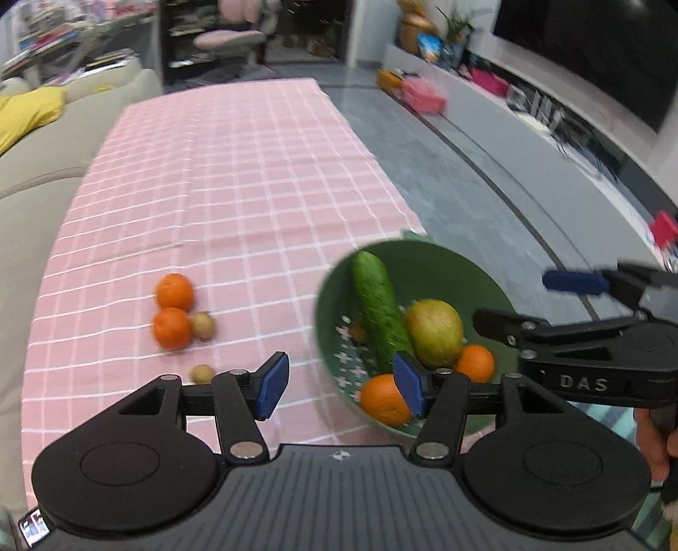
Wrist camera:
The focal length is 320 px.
Give the depth of the tablecloth at (x=237, y=178) relative to the camera.
471 mm
Which is at less depth: the green bowl at (x=428, y=263) or the point at (x=100, y=188)?
the green bowl at (x=428, y=263)
Taking depth into account, what's the distance between the green bowl at (x=428, y=263) and the tablecloth at (x=237, y=178)?
333 mm
Could you estimate how far the point at (x=309, y=57) is from the camera?
2570 mm
Need the closer of the point at (x=313, y=26) and the point at (x=506, y=170) to the camera.
the point at (x=506, y=170)
How far from the camera would you say the point at (x=322, y=26) is?
2667 mm
Which is more close to camera, the point at (x=490, y=275) or the point at (x=248, y=246)?
the point at (x=248, y=246)
So how far is the point at (x=309, y=57) from the point at (x=490, y=275)?
2862 mm
